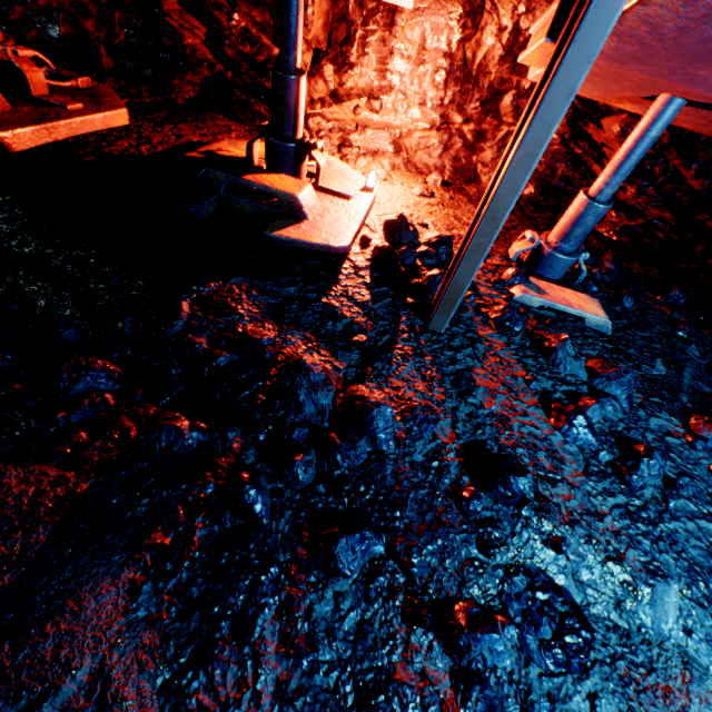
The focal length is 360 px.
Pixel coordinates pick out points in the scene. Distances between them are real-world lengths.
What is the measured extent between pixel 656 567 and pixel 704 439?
3.69 feet

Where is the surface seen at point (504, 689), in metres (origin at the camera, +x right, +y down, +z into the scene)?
(0.50, 1.13, 1.21)

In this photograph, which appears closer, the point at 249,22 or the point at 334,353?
the point at 334,353

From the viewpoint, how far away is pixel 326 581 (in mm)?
1312

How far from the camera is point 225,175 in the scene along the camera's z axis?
269 cm

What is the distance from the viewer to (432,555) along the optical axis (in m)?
1.43

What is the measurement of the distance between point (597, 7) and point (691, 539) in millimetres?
2324

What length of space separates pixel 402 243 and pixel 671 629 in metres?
2.80

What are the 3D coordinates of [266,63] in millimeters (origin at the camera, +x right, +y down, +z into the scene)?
(-1125, -3669, 4473)

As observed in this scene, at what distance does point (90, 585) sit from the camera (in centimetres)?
115

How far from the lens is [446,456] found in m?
1.75

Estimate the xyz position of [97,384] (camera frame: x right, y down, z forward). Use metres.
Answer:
(-1.19, 0.13, 1.64)

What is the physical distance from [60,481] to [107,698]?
0.73 meters

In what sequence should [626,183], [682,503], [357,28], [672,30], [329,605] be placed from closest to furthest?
[329,605] → [672,30] → [682,503] → [357,28] → [626,183]

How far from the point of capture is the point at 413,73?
4215mm

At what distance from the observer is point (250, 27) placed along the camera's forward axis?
14.2 feet

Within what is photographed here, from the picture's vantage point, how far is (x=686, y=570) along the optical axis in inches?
64.7

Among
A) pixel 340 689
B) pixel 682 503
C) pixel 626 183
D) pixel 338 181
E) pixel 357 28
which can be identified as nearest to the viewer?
pixel 340 689

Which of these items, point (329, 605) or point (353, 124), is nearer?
point (329, 605)

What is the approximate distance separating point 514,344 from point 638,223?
374 centimetres

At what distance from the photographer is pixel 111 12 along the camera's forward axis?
4617 millimetres

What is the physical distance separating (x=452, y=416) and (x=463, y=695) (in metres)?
1.10
